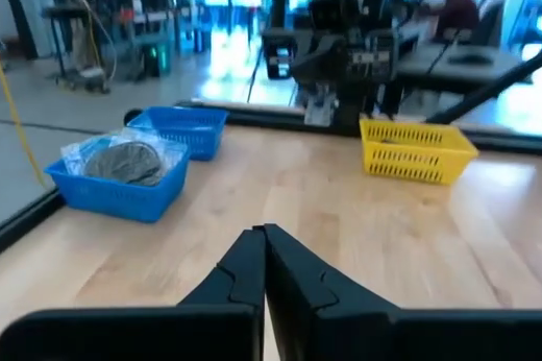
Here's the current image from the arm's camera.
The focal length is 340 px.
The distance from the fingertips to the blue bin @ (134,202) is 31.8 cm.
